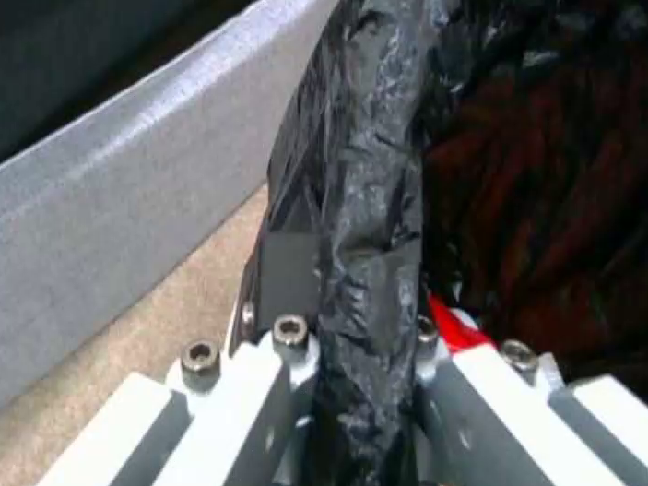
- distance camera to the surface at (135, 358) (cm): 48.7
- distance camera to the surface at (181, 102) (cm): 43.8
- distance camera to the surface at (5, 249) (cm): 35.6
